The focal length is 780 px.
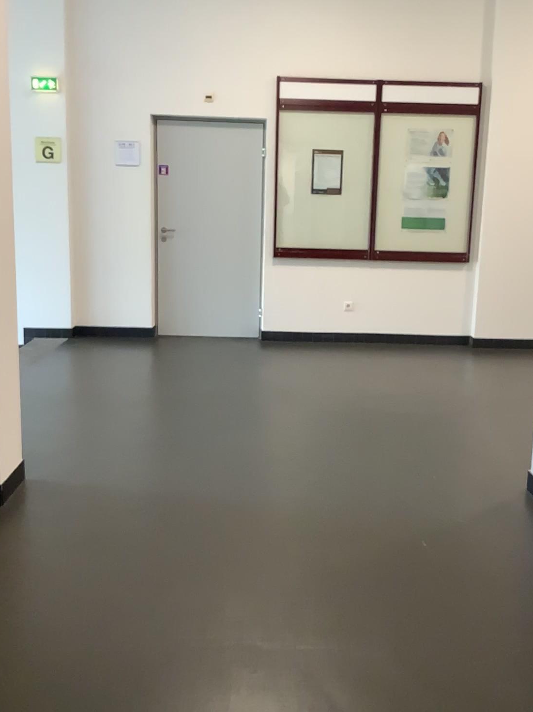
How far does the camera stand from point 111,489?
12.3ft

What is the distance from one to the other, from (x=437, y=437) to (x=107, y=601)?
240cm

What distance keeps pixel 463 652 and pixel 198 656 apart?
84cm

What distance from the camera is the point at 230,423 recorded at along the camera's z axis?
15.5 ft

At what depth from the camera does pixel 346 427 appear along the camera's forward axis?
15.4ft

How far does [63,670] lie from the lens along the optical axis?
2.39 metres

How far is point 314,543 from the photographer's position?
10.6ft

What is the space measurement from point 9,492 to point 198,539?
0.98 m

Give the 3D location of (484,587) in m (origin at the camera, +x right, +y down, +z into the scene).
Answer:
(0.81, 0.86, 2.91)

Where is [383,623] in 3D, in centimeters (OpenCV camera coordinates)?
(40, 90, 266)

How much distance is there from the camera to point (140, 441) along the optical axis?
4.38m

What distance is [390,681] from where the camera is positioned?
236 centimetres

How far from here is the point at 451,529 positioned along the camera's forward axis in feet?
11.1

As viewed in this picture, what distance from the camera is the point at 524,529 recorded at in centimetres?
340

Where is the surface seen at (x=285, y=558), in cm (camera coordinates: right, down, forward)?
(7, 79, 311)
